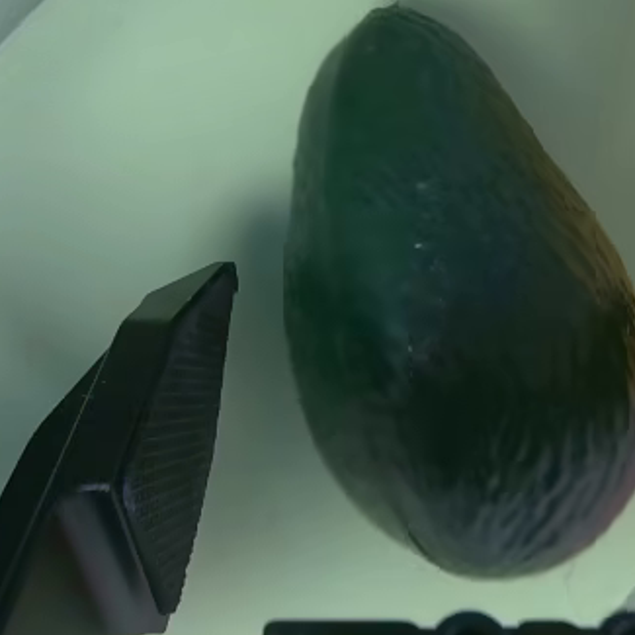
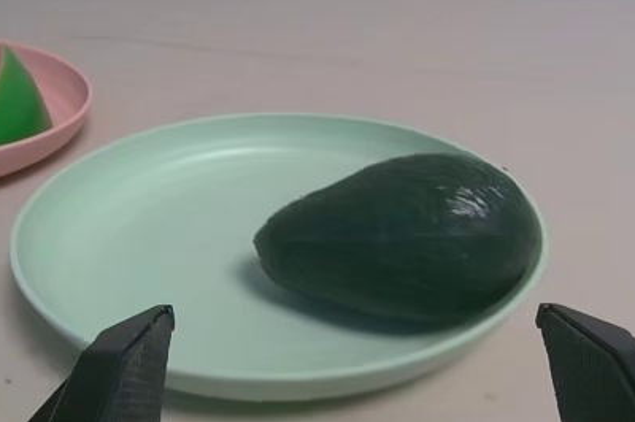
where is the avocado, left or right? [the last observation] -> right
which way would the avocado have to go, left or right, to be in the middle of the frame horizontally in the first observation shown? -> left
